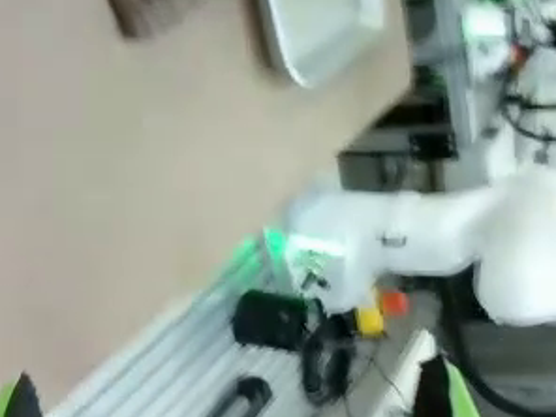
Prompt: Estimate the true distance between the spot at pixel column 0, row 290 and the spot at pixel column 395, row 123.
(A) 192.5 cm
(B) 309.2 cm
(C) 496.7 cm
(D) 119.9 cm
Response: A

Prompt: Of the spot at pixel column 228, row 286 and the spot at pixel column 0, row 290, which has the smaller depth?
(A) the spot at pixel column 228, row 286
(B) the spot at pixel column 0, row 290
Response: B

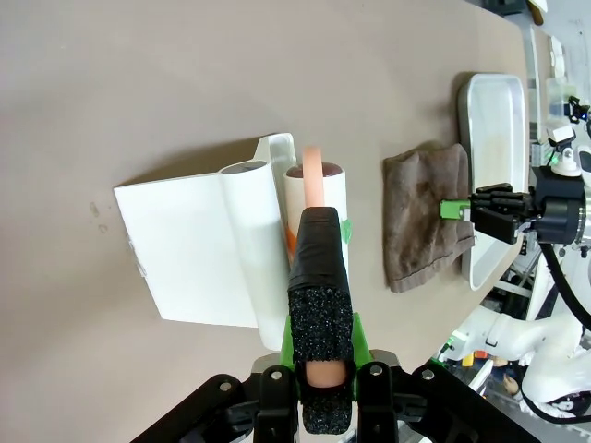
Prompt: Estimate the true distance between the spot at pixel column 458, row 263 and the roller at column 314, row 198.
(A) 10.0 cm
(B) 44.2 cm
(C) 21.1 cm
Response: B

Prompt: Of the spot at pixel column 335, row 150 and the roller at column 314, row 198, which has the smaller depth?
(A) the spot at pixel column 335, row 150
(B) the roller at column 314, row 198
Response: B

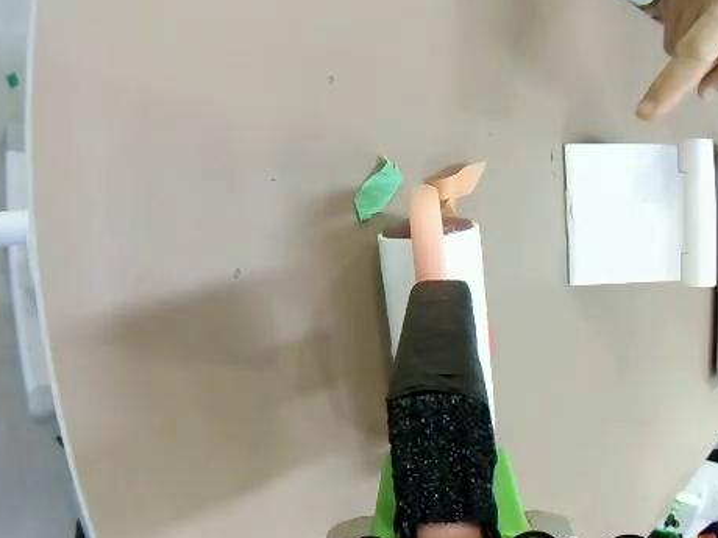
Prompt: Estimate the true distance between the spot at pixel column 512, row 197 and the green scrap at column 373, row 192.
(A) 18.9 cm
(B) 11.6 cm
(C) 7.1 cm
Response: B

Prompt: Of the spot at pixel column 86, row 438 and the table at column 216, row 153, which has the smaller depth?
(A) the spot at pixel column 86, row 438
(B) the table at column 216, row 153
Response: A

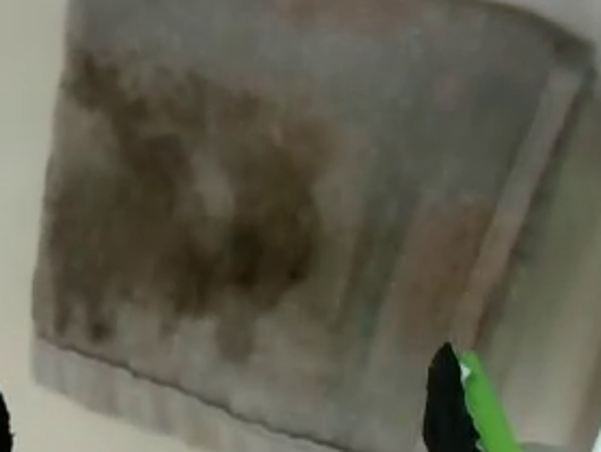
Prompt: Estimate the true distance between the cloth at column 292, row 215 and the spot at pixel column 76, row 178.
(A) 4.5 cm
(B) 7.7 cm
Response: B

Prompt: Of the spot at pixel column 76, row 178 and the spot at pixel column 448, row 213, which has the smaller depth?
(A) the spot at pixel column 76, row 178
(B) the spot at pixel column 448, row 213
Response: B

